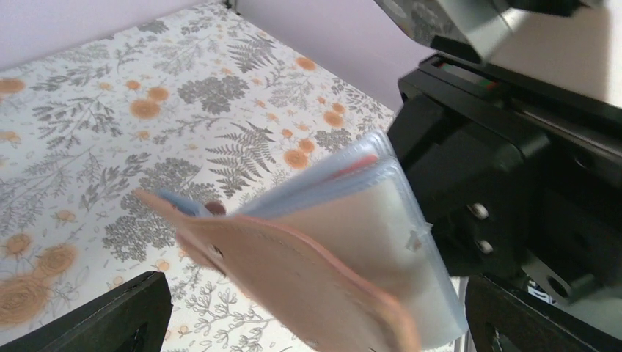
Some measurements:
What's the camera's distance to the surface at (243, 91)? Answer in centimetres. 57.4 cm
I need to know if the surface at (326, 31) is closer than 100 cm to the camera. yes
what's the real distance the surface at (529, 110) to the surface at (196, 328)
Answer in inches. 13.4 in
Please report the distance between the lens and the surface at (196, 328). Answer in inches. 12.7 in
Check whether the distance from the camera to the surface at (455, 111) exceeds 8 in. no
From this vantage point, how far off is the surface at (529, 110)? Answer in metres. 0.100 m
